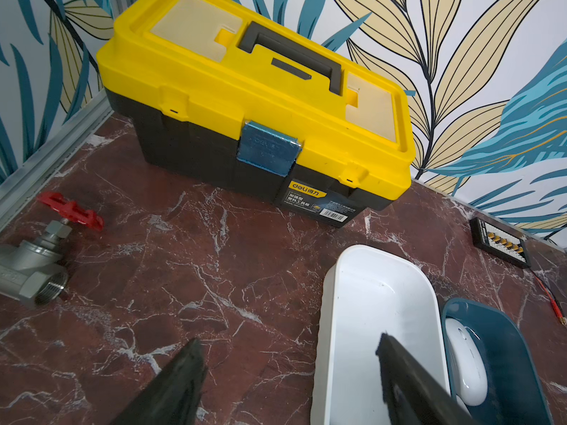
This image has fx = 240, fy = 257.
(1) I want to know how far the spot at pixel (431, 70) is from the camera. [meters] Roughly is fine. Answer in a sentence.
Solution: Relative to the camera, the spot at pixel (431, 70) sits at a depth of 0.40 metres.
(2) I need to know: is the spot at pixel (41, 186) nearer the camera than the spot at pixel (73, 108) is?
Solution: Yes.
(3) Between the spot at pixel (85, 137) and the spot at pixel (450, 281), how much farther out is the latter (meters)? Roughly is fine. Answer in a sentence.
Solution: The camera's distance to the spot at pixel (450, 281) is greater than its distance to the spot at pixel (85, 137) by 0.10 metres.
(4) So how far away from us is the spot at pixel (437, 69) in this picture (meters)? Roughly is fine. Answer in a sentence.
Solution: The distance from the camera to the spot at pixel (437, 69) is 0.40 metres.
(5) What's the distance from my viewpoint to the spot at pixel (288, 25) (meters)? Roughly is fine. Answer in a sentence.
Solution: From the lens, the spot at pixel (288, 25) is about 0.40 metres away.
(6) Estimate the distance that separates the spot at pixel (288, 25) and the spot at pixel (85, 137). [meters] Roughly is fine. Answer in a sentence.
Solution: The spot at pixel (288, 25) and the spot at pixel (85, 137) are 0.35 metres apart.
